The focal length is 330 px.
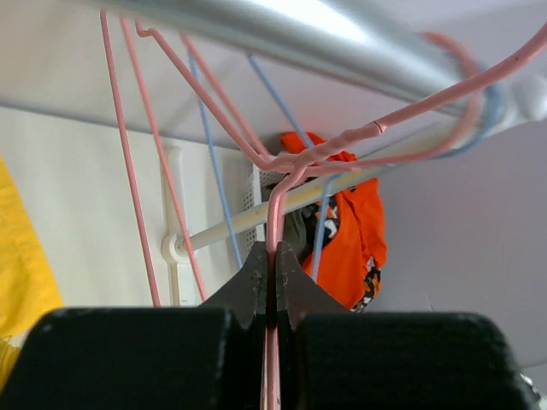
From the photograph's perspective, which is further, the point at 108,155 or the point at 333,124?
the point at 333,124

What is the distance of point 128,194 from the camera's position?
1.806 ft

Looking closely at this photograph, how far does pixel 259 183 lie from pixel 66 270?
336mm

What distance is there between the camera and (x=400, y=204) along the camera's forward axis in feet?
3.048

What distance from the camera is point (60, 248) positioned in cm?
45.9

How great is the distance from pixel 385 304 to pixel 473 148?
471mm

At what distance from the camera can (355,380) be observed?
1.21 inches

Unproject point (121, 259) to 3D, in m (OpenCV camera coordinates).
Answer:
(-0.231, 0.089, 0.512)

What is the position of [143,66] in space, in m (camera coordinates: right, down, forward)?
(-0.173, -0.179, 0.449)

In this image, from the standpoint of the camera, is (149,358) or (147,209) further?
(147,209)

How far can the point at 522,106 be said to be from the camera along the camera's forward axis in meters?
0.206

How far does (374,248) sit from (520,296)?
34.4cm

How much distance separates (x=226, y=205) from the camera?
673mm

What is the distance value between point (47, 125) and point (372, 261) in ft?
2.140

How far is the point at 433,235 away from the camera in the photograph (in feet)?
2.830

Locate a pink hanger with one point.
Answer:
[275, 214]

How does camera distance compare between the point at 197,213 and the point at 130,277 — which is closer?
the point at 130,277

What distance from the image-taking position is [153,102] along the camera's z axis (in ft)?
1.740
